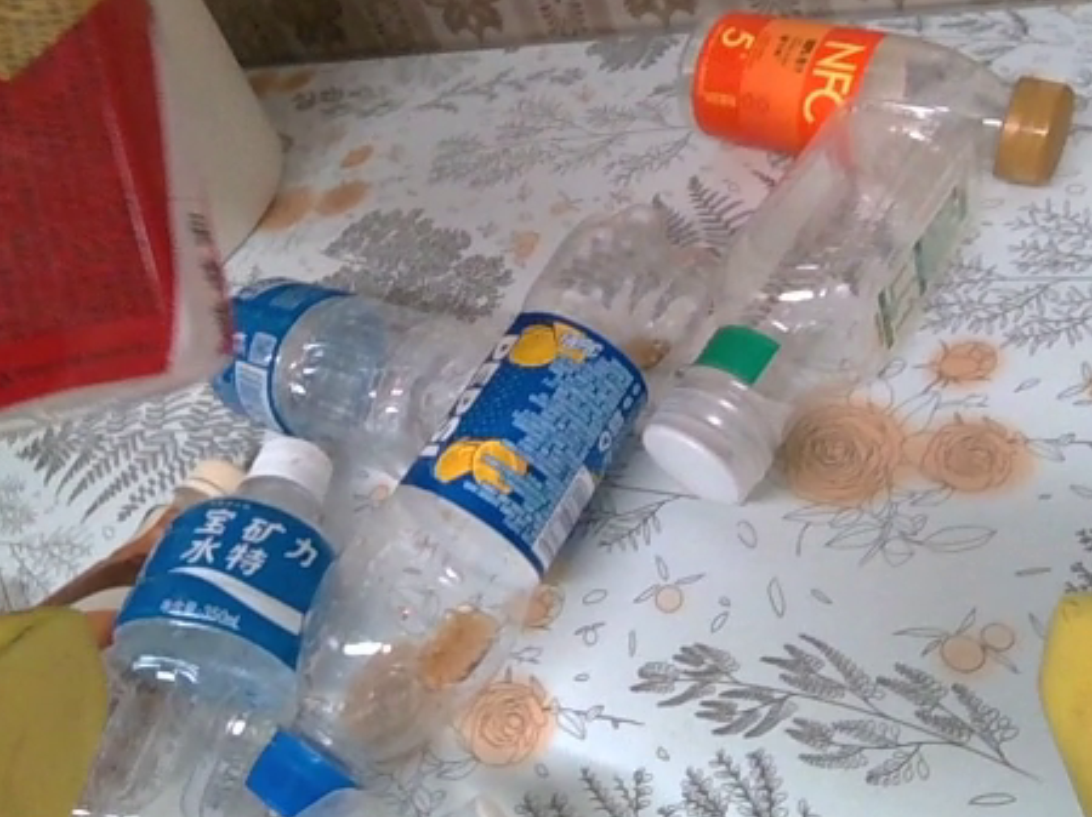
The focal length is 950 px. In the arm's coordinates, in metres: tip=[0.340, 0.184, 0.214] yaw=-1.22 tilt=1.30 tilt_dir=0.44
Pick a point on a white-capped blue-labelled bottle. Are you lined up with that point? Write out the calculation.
White-capped blue-labelled bottle: at (209, 624)
Spot straight below the gripper: below the picture
Gap right in the picture ~ -0.164 m
Gap up in the picture ~ 0.106 m
Picture right, in the arm's axes = (cos(yaw), sin(yaw)) = (cos(-1.22), sin(-1.22)) = (0.344, -0.939)
Picture up, in the arm's axes = (-sin(yaw), cos(yaw)) = (0.939, 0.344)
Move = gap right * picture right + gap up * picture up = -0.164 * (0.344, -0.939) + 0.106 * (0.939, 0.344) = (0.043, 0.190) m
Target = tip + move = (0.340, 0.184) + (0.043, 0.190) = (0.383, 0.374) m
Distance to move = sqrt(0.043**2 + 0.190**2) = 0.195 m
Lined up (within 0.02 m)? 0.195 >= 0.02, so no
